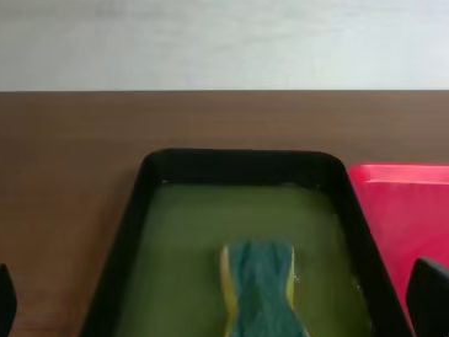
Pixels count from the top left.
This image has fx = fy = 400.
How far does the sponge sit from the gripper fingertips, in centimetres? Reply in plain English.
Answer: From the fingertips, the distance to the sponge comes to 16.4 centimetres.
